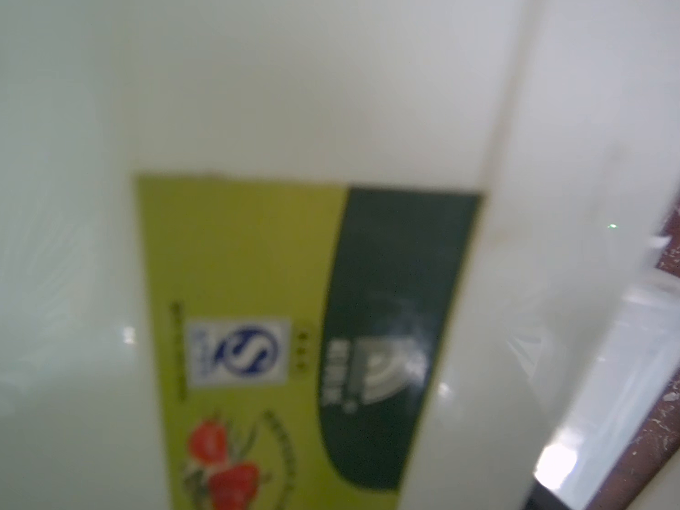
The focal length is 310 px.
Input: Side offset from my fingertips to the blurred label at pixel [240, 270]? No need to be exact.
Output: Left: 7 mm
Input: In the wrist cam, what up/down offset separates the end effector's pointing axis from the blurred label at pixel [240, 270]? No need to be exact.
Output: Up: 71 mm
